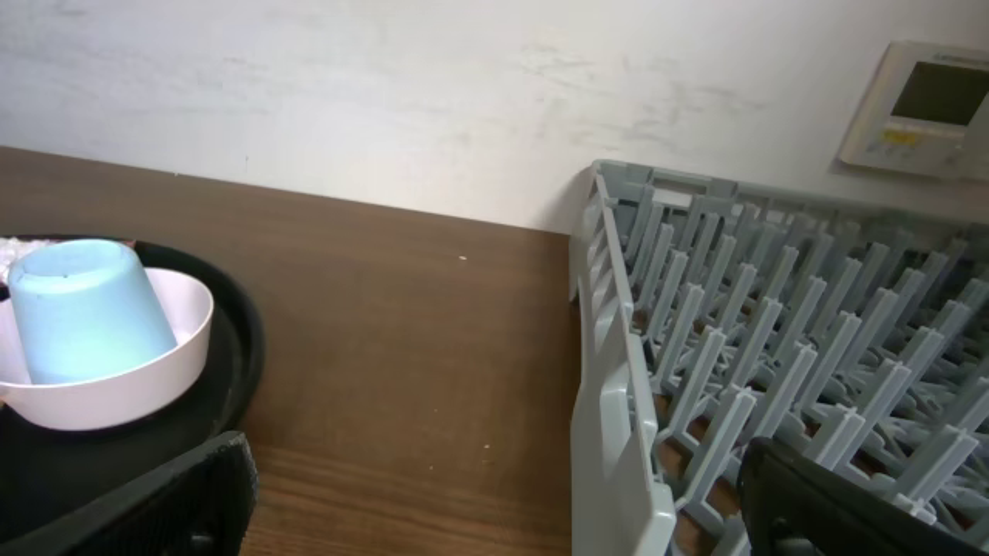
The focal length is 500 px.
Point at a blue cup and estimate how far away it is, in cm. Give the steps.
Pixel: (95, 329)
Opposite edges: (73, 241), (107, 376)
Span in the image = √((107 − 73)² + (376 − 241)²) = 139 px
Physical span ≈ 7.7 cm
Depth = focal length × physical span / span in the image = 500 × 7.7 / 139 = 27.7 cm
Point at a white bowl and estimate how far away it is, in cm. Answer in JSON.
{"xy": [90, 403], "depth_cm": 26.0}
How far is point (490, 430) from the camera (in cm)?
33.1
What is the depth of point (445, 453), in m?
0.310
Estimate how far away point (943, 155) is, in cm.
52.1
